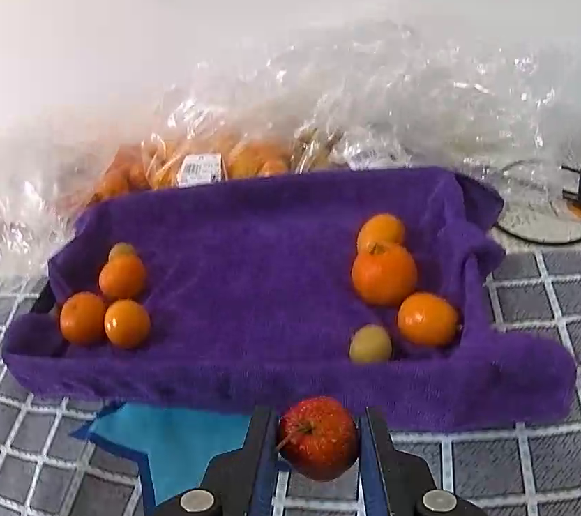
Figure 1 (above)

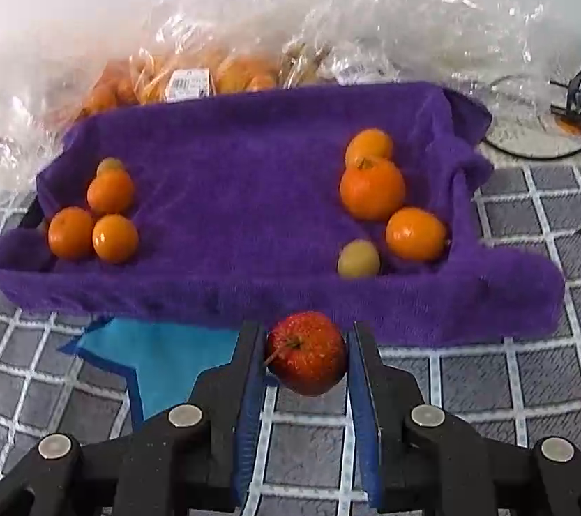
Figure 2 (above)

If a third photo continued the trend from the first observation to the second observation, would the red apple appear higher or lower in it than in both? higher
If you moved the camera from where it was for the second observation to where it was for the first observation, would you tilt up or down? up
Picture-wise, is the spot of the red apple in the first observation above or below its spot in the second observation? below
